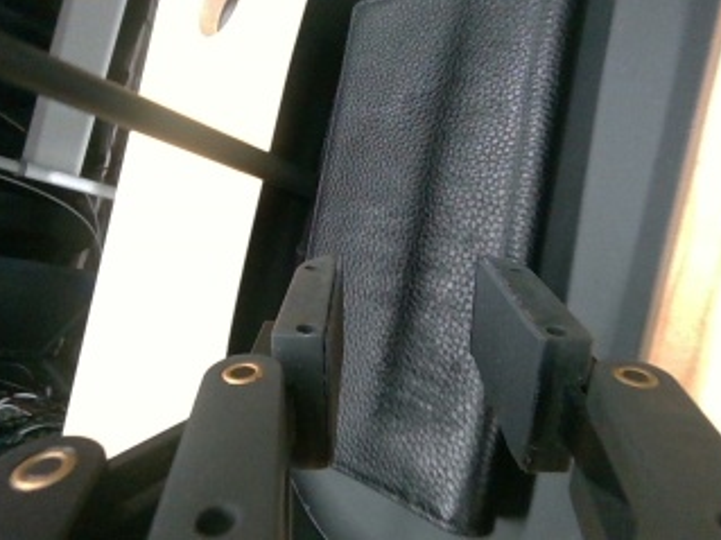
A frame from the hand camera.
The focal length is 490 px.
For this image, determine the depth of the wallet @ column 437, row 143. 17.5 cm or so.
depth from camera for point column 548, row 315 Estimated at 8.1 cm.
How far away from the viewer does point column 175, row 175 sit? 32.2 cm or so.
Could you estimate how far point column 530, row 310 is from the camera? Roughly 8.2 cm.
